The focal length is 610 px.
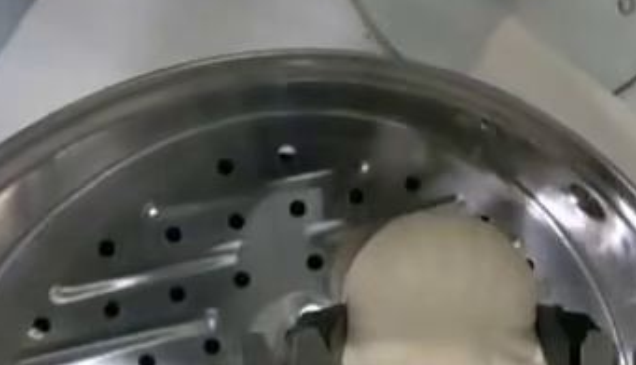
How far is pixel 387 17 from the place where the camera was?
410 millimetres

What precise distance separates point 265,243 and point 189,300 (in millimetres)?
40

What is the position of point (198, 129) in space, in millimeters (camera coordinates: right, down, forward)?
(-46, -21, 253)

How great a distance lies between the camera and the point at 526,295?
218 mm

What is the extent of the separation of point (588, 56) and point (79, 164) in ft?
1.103

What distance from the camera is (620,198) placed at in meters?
0.223

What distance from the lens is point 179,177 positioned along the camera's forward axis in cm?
26.1

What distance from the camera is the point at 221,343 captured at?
0.268 meters

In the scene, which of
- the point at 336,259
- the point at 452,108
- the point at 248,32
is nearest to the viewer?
the point at 452,108

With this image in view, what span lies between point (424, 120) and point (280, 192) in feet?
0.227

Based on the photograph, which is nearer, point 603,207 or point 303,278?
point 603,207

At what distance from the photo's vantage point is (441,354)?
21.4 centimetres

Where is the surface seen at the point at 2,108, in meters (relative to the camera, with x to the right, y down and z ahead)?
(-0.186, -0.044, 0.399)

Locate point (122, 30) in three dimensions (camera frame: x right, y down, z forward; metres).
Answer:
(-0.121, -0.096, 0.406)

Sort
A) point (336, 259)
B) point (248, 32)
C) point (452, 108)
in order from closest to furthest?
point (452, 108), point (336, 259), point (248, 32)

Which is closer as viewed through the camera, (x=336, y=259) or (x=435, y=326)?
(x=435, y=326)

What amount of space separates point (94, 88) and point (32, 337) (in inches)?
7.15

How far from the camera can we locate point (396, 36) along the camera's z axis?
0.410 m

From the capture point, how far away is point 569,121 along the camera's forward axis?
40.9 cm

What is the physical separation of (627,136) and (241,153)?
29.8cm

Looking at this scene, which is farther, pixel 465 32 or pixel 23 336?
pixel 465 32

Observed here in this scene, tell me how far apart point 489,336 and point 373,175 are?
8.3 centimetres

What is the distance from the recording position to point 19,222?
253 millimetres
